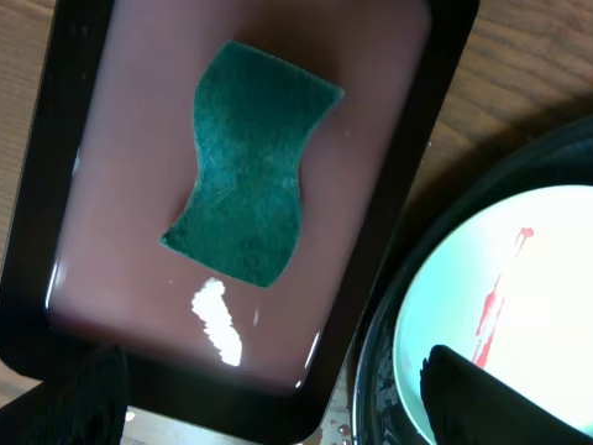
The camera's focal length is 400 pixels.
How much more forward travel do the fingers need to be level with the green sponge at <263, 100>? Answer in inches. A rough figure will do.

around 5 inches

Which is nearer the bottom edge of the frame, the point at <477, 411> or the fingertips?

the point at <477, 411>

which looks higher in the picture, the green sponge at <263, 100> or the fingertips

the green sponge at <263, 100>

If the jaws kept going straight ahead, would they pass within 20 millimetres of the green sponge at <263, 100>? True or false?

false

